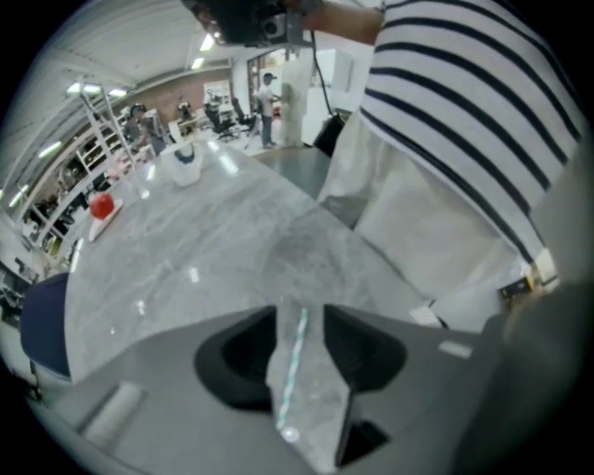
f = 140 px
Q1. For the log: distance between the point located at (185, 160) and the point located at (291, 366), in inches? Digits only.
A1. 16.5

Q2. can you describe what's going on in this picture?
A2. it's a fisheye view from a gripper over a shiny grey table, with a round red object on something white near the far left edge. someone in a striped top is right beside the table, and another person stands further back in a busy workspace with shelves and chairs.

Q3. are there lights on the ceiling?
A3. yes, several bright ones

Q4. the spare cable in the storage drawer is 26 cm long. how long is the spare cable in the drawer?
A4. the spare cable is 26 cm long.

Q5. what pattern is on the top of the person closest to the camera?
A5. dark and white stripes

